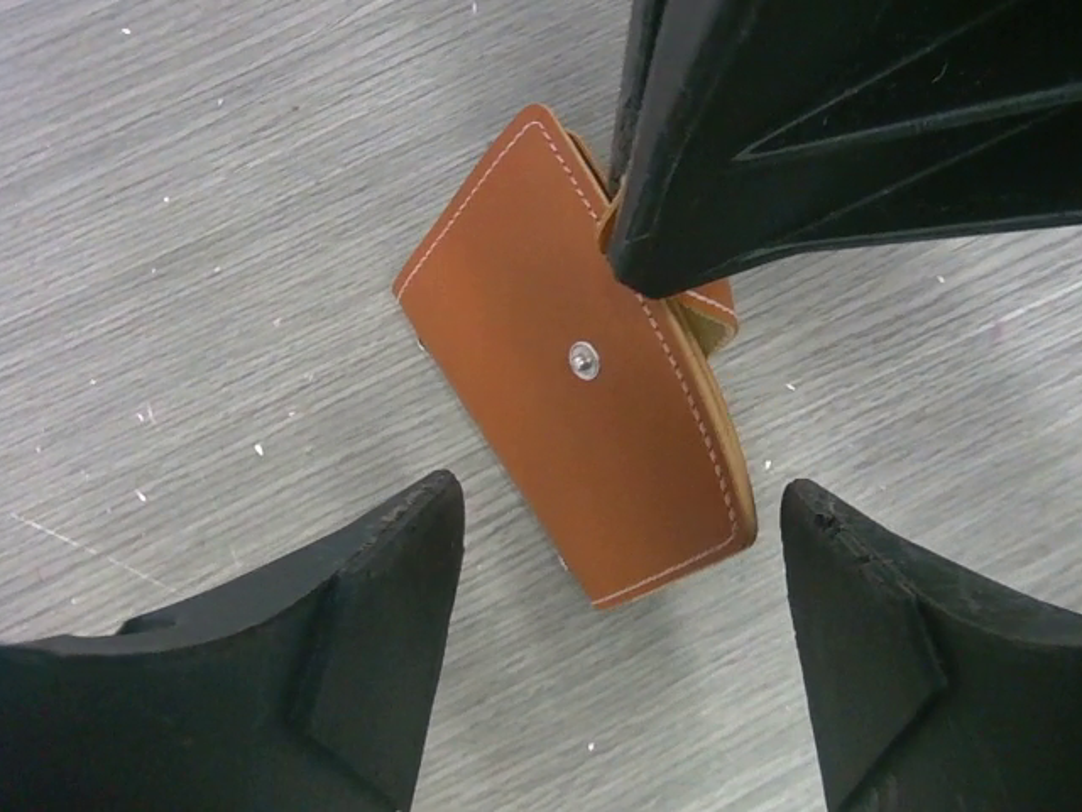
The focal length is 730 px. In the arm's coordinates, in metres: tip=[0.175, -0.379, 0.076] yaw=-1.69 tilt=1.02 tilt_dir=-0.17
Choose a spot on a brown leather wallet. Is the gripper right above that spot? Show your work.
Brown leather wallet: at (570, 356)
Spot straight below the gripper: (617, 499)
Error right in the image ≈ -0.010 m
Error up in the image ≈ 0.031 m
Image right, in the arm's axes = (cos(yaw), sin(yaw)) = (cos(-1.69), sin(-1.69)) = (-0.119, -0.993)
Image up, in the arm's axes = (-sin(yaw), cos(yaw)) = (0.993, -0.119)
Move = error right * image right + error up * image up = -0.010 * (-0.119, -0.993) + 0.031 * (0.993, -0.119) = (0.032, 0.006) m
Goal = tip + move = (0.175, -0.379) + (0.032, 0.006) = (0.207, -0.373) m
Distance to move = sqrt(0.032^2 + 0.006^2) = 0.033 m
Lined up (within 0.02 m)? 0.033 >= 0.02, so no
